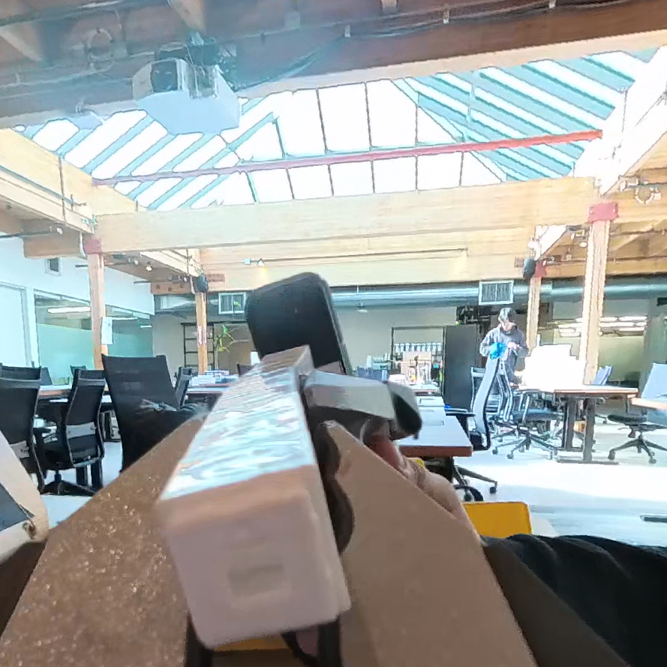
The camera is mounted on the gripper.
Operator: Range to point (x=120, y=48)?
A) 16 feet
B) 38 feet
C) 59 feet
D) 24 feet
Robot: A
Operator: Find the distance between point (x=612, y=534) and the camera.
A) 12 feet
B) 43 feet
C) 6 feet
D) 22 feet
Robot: A
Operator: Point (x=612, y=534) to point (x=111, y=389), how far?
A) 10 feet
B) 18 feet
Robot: A
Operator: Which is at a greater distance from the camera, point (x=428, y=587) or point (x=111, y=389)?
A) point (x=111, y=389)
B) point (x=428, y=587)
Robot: A
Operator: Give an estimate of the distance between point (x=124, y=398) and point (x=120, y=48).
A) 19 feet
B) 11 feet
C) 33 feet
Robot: B
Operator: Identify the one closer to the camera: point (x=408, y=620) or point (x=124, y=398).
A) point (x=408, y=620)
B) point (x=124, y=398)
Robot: A
